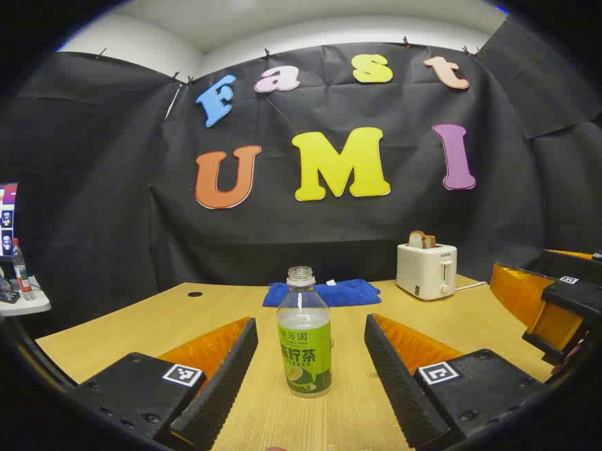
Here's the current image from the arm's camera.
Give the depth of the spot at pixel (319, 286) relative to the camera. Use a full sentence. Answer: The distance from the camera to the spot at pixel (319, 286) is 26.6 inches.
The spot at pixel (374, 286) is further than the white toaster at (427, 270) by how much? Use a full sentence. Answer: The spot at pixel (374, 286) sits deeper in the scene than the white toaster at (427, 270), by 7.6 inches.
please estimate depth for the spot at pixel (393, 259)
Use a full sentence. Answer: The spot at pixel (393, 259) lies at roughly 29.0 inches from the camera.
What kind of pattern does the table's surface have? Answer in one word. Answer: Woodgrain
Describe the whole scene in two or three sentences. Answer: A clear bottle with a green label stands on a light wooden table between two black and orange gripper fingers. Behind it are a blue cloth and a white toaster with bread in it. Large colourful letters spelling "Fast UMI" hang on a black curtain at the back.
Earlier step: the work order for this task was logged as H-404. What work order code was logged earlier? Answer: Work order H-404
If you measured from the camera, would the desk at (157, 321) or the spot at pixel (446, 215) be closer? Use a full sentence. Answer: Comparing how far the desk at (157, 321) and the spot at pixel (446, 215) are from the camera, the nearer is the desk at (157, 321).
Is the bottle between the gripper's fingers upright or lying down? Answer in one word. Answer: Upright
